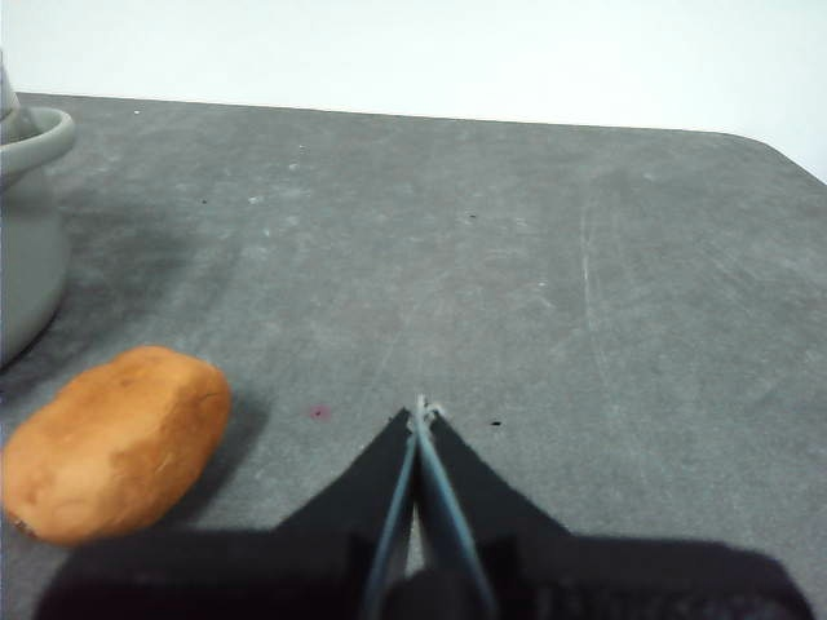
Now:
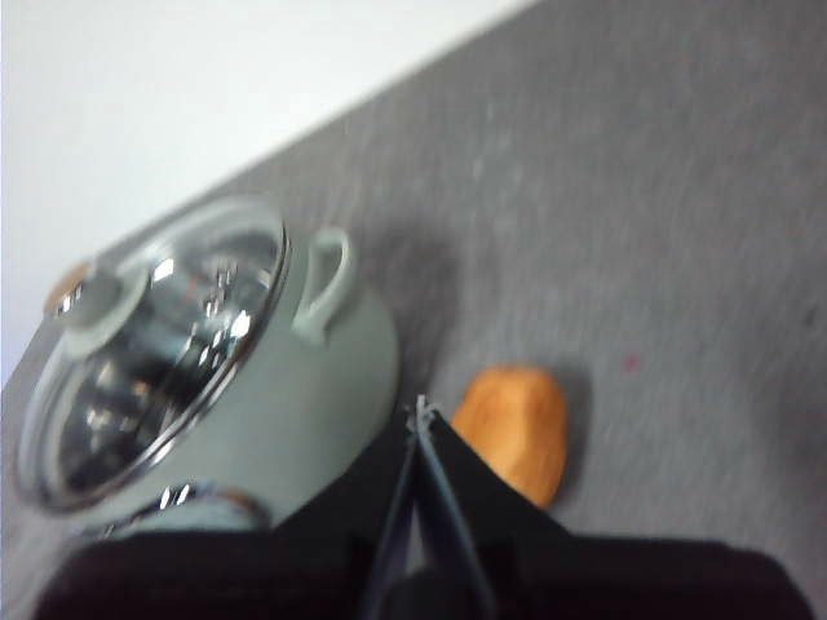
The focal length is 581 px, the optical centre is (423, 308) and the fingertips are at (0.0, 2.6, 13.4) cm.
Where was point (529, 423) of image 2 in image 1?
[178, 407]
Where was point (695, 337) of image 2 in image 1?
[391, 409]
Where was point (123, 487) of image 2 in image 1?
out of view
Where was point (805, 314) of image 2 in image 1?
[495, 418]
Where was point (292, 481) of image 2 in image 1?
out of view
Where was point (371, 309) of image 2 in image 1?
[51, 236]
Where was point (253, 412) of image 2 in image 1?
out of view
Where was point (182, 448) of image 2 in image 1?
out of view
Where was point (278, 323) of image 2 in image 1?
out of view
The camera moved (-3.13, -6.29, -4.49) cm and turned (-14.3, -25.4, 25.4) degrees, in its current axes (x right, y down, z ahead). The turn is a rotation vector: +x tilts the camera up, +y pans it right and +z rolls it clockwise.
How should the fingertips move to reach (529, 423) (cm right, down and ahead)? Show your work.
Match in image 1: (178, 407)
Lens distortion: small
Without the rotation = (178, 407) rotated by (14.3, 25.4, -25.4) degrees = (473, 294)
Shift in y = 294 - 423 = -129 px
Pixels from centre = 294 - 308 = -14 px
Depth = (focal length * move down - pixels from centre * move ahead) / shift = (581 * (-6.29) - (-14) * (-4.49)) / (-129) = (-3654.49 - 62.86) / (-129) = -3717.35 / (-129) = 28.8 cm
Right of the camera = (x - centre x) * depth / focal length = (529 - 423) * 28.8 / 581 = 5.3 cm
Down from the camera = (y - centre y) * depth / focal length = (423 - 308) * 28.8 / 581 = 5.7 cm
From the fingertips = (right, down, depth) - fingertips = (5.3, 5.7, 28.8) - (0.0, 2.6, 13.4) = (5.3, 3.1, 15.4) cm
Between the fingers? no
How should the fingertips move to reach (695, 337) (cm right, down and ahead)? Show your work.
Match in image 1: (391, 409)
Lens distortion: small
Without the rotation = (391, 409) rotated by (14.3, 25.4, -25.4) degrees = (670, 211)
Shift in y = 211 - 337 = -126 px
Pixels from centre = 211 - 308 = -97 px
Depth = (focal length * move down - pixels from centre * move ahead) / shift = (581 * (-6.29) - (-97) * (-4.49)) / (-126) = (-3654.49 - 435.53) / (-126) = -4090.02 / (-126) = 32.5 cm
Right of the camera = (x - centre x) * depth / focal length = (695 - 423) * 32.5 / 581 = 15.2 cm
Down from the camera = (y - centre y) * depth / focal length = (337 - 308) * 32.5 / 581 = 1.6 cm
From the fingertips = (right, down, depth) - fingertips = (15.2, 1.6, 32.5) - (0.0, 2.6, 13.4) = (15.2, -1.0, 19.1) cm
Between the fingers? no
